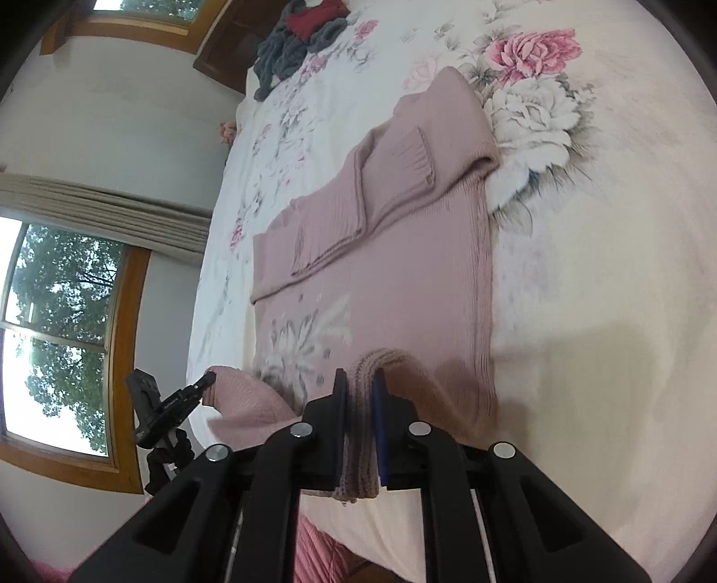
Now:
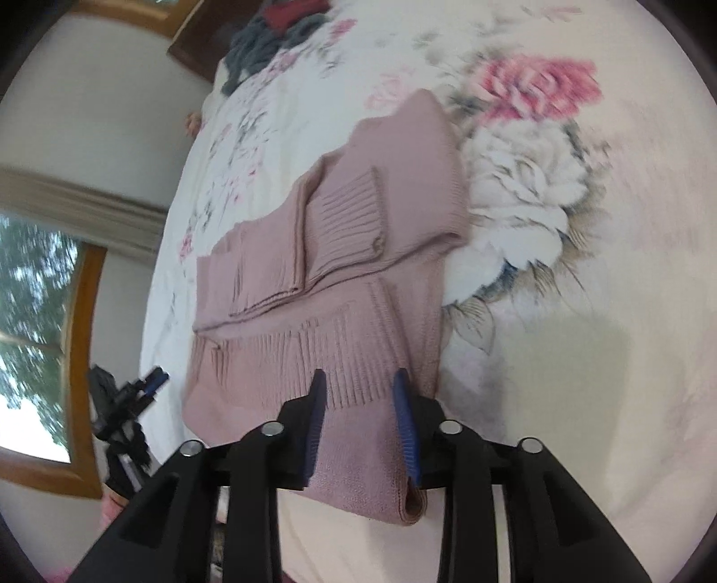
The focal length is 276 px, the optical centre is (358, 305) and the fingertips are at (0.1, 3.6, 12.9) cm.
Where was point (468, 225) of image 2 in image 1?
[498, 154]
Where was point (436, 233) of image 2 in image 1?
[475, 158]
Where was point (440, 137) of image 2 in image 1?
[468, 97]
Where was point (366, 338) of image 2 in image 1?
[428, 253]
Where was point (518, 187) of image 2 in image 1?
[530, 123]
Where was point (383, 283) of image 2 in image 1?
[438, 209]
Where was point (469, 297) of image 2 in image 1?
[508, 200]
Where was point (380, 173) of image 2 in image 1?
[424, 131]
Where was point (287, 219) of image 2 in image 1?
[346, 181]
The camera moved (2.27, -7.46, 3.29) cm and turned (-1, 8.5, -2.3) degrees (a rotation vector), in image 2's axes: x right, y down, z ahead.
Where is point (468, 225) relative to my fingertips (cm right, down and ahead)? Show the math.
Same point in image 1: (498, 154)
Lens distortion: too large to triangulate
Depth: about 16.3 cm
Right of the camera: about 7.2 cm
Down from the camera: about -5.2 cm
From the fingertips = (right, down, depth) - fingertips = (7.2, -5.2, 16.3) - (0.1, 3.6, 12.9) = (7.1, -8.8, 3.4) cm
Between the fingers? no
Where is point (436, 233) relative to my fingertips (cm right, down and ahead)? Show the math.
Same point in image 1: (475, 158)
Lens distortion: too large to triangulate
Depth: about 17.2 cm
Right of the camera: about 5.1 cm
Down from the camera: about -4.7 cm
From the fingertips = (right, down, depth) - fingertips = (5.1, -4.7, 17.2) - (0.1, 3.6, 12.9) = (5.0, -8.3, 4.3) cm
Between the fingers? no
